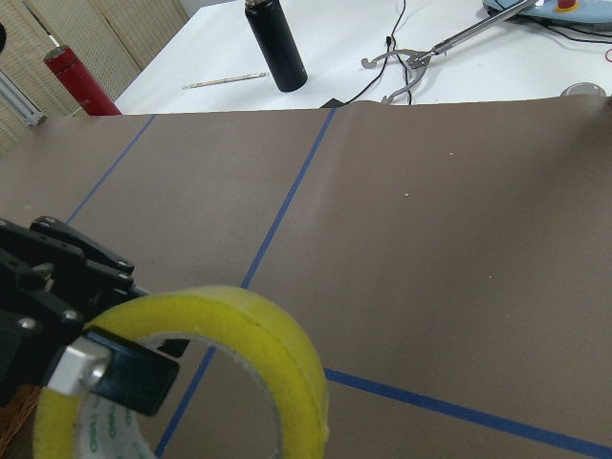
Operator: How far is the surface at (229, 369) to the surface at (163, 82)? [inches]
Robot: 38.8 inches.
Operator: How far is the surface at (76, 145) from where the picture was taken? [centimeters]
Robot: 92.8 centimeters.
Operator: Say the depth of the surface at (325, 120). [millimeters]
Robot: 683 millimeters.
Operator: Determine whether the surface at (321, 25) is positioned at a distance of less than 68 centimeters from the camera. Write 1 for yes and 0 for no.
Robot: 0
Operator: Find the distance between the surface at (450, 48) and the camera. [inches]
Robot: 33.6 inches.
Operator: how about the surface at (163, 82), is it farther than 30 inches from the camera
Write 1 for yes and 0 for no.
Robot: 1
